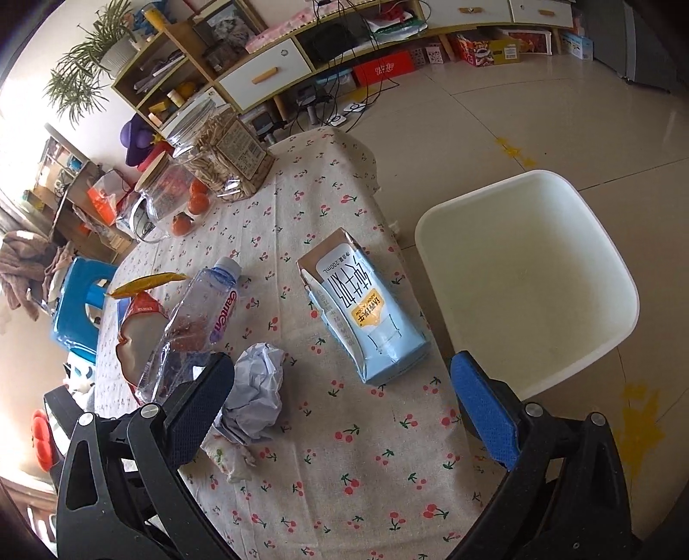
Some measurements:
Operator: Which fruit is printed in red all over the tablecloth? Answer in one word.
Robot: Cherries
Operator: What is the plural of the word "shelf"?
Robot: The plural of "shelf" is "shelves".
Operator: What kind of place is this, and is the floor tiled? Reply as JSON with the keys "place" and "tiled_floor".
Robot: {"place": "room in a home", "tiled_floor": true}
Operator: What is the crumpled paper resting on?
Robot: The cloth-covered table
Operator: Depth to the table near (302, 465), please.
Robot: Approx. 17.5 cm.
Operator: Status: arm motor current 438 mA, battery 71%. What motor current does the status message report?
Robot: The status message reports an arm motor current of 438 mA.
